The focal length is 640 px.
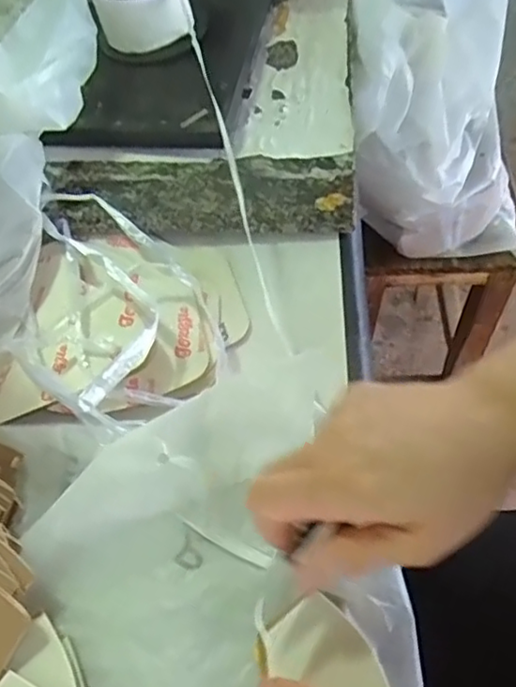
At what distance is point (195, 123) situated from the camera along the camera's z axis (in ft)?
1.60

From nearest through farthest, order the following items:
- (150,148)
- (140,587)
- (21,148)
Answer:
(140,587)
(21,148)
(150,148)

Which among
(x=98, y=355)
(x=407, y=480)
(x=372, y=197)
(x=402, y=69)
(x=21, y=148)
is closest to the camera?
(x=407, y=480)

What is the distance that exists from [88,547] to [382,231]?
51.7 centimetres

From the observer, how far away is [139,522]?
344 mm

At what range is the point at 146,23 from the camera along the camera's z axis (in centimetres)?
51.8

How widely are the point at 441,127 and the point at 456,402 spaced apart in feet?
1.47

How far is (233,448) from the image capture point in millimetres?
361

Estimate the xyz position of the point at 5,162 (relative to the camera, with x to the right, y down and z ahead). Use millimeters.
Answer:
(-167, -120, 431)

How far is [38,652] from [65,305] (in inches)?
8.25

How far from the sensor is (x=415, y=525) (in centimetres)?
26.1

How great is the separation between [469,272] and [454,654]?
447 millimetres

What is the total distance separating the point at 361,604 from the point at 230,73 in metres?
0.41

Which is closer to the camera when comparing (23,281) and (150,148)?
(23,281)

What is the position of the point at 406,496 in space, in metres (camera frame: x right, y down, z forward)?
(0.060, 0.061, 0.257)

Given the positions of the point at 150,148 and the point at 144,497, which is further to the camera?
the point at 150,148

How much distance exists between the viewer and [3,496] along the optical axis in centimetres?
35.3

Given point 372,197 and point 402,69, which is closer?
point 402,69

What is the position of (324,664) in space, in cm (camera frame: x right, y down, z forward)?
(3.1, 14.9, 29.6)

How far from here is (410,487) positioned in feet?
0.84

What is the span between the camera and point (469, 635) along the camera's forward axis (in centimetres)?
47.0

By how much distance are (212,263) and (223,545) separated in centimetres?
21.3

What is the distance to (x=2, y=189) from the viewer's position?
427mm
